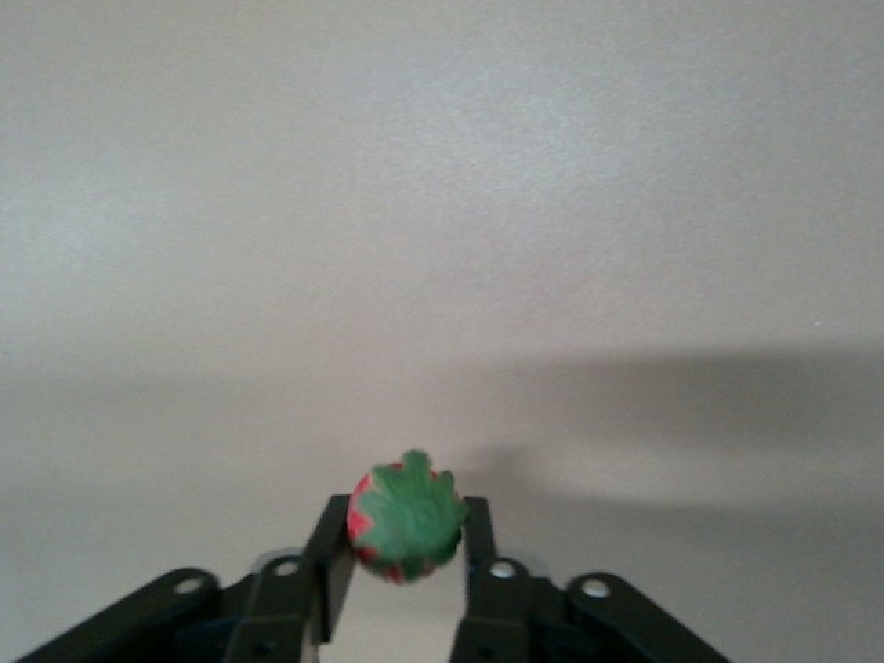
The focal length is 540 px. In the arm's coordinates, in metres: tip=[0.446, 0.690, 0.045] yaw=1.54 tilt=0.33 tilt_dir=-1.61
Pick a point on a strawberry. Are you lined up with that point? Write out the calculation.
Strawberry: at (408, 520)
Spot straight below the gripper: (410, 528)
Gap right in the picture ~ 0.010 m
Gap up in the picture ~ 0.015 m
Picture right, in the arm's axes = (cos(yaw), sin(yaw)) = (cos(1.54), sin(1.54)) = (0.031, 1.000)
Picture up, in the arm's axes = (-sin(yaw), cos(yaw)) = (-1.000, 0.031)
Move = gap right * picture right + gap up * picture up = 0.010 * (0.031, 1.000) + 0.015 * (-1.000, 0.031) = (-0.015, 0.010) m
New position = tip + move = (0.446, 0.690) + (-0.015, 0.010) = (0.431, 0.700) m
Length of the move = sqrt((-0.015)**2 + 0.010**2) = 0.018 m
Lined up (within 0.02 m)? 0.018 < 0.02, so yes
